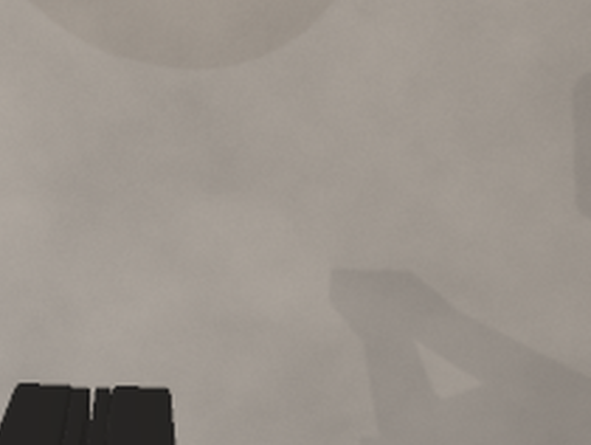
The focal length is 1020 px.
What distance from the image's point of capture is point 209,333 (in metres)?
0.294

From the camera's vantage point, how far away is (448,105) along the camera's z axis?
0.885ft

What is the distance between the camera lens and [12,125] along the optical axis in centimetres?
26.0

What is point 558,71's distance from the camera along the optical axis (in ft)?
0.881

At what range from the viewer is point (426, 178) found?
27.9 cm

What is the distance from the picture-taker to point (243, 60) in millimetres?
259

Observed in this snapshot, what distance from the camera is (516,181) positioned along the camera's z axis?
28.1 cm
